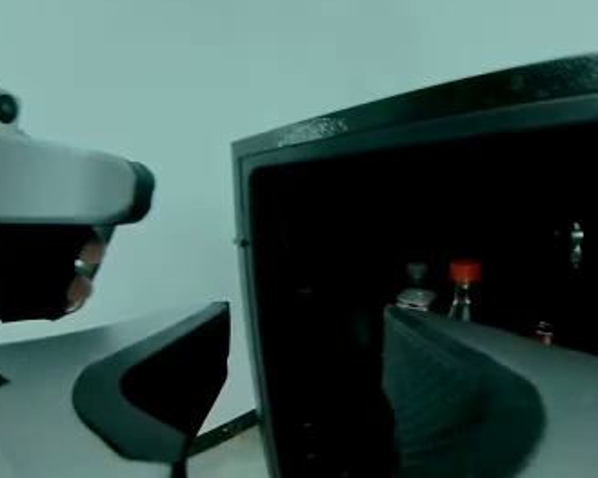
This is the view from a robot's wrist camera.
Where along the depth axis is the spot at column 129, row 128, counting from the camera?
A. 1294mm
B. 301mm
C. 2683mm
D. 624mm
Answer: D. 624mm
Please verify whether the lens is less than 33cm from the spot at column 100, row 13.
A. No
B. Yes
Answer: A. No
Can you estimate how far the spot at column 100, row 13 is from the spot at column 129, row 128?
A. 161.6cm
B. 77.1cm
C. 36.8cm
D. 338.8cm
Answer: C. 36.8cm
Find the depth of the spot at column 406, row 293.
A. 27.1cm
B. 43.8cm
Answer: B. 43.8cm
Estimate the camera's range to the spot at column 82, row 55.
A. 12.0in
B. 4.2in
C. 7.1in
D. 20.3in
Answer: D. 20.3in
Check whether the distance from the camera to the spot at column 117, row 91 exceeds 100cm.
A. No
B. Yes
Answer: A. No
